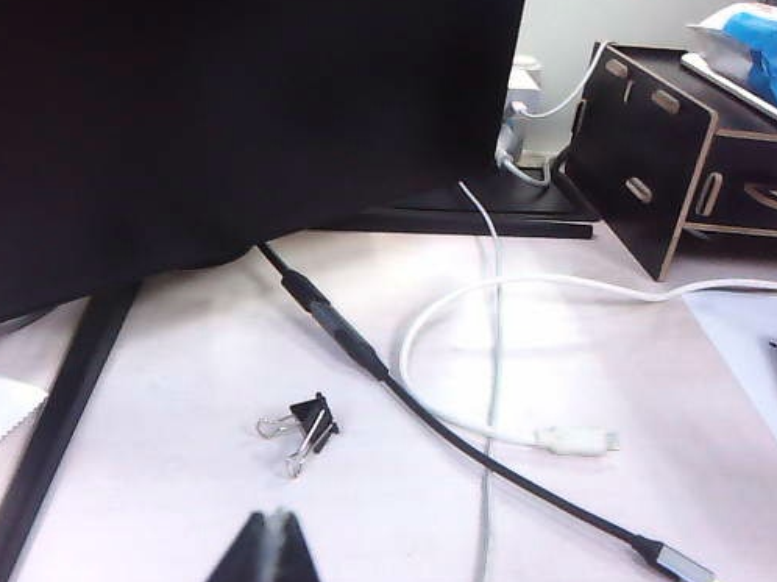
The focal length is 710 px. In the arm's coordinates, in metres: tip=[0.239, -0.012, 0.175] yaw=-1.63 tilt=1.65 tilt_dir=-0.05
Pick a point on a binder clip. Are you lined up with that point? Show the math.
Binder clip: pixel (309, 415)
Going straight down, the gripper lands: below the picture
Error right in the picture: about 0.002 m
Error up in the picture: about 0.187 m
Picture right, in the arm's axes = (cos(yaw), sin(yaw)) = (cos(-1.63), sin(-1.63)) = (-0.059, -0.998)
Picture up, in the arm's axes = (-sin(yaw), cos(yaw)) = (0.998, -0.059)
Move = error right * picture right + error up * picture up = 0.002 * (-0.059, -0.998) + 0.187 * (0.998, -0.059) = (0.187, -0.013) m
New position = tip + move = (0.239, -0.012) + (0.187, -0.013) = (0.426, -0.025) m
Distance to move = sqrt(0.187^2 + (-0.013)^2) = 0.187 m
Lined up (within 0.02 m)? 0.187 >= 0.02, so no
